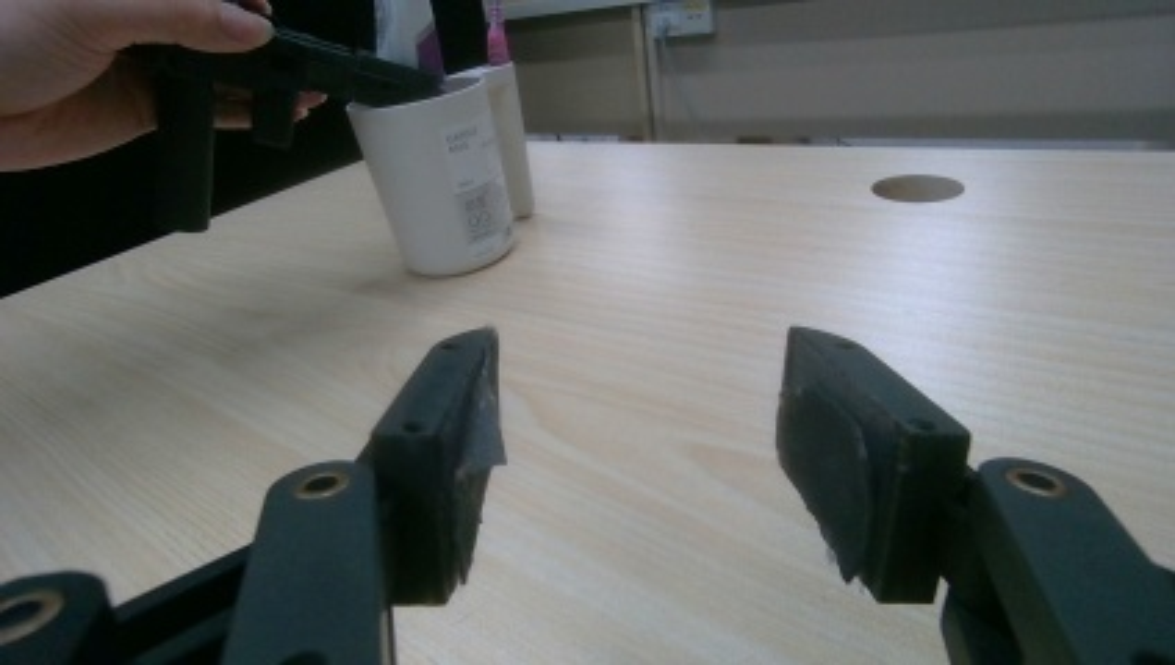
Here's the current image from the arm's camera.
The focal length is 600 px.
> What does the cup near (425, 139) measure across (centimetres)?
6.7
